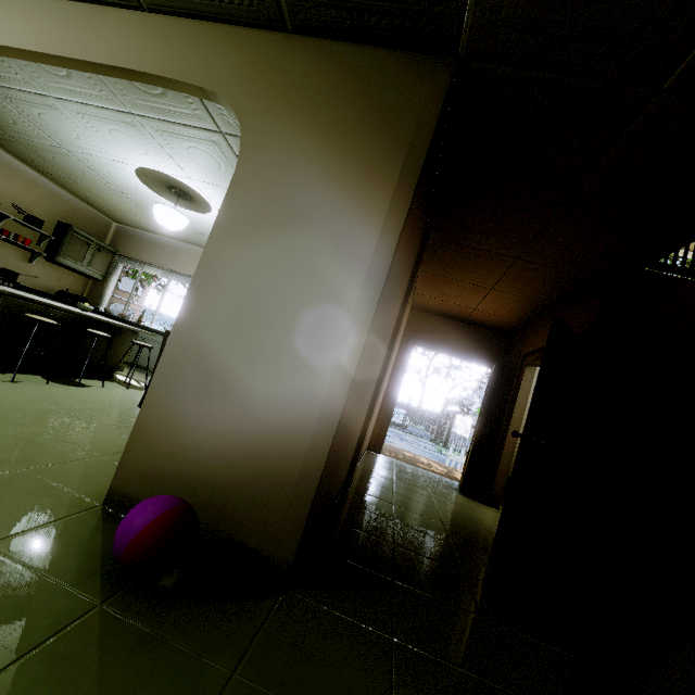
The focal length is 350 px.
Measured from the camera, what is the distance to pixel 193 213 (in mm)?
5531

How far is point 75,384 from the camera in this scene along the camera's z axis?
3.98 m

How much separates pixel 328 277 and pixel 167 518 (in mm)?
1246

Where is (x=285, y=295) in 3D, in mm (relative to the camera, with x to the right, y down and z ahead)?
(-322, -266, 1791)

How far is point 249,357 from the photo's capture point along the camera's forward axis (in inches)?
69.4

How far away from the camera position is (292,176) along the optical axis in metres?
1.90

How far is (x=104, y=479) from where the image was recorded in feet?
6.58

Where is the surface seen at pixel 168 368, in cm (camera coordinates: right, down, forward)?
(-93, 11, 181)

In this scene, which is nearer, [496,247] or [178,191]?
[496,247]

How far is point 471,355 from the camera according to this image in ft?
20.9

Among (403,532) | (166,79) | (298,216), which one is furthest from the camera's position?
(403,532)

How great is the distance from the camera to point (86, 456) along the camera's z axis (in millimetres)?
2223

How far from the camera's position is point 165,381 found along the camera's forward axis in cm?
180

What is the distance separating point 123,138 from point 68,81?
28.0 inches

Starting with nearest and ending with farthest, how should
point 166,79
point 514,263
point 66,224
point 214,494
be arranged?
point 214,494 → point 166,79 → point 514,263 → point 66,224

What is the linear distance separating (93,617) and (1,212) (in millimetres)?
7231

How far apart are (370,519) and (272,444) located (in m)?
1.55

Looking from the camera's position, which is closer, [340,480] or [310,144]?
[310,144]

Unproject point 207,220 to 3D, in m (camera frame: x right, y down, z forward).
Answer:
(-2.27, -2.06, 5.66)

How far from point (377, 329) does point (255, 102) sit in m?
1.49

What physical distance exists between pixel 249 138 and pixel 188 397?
58.3 inches

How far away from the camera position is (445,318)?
655cm

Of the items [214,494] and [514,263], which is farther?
[514,263]
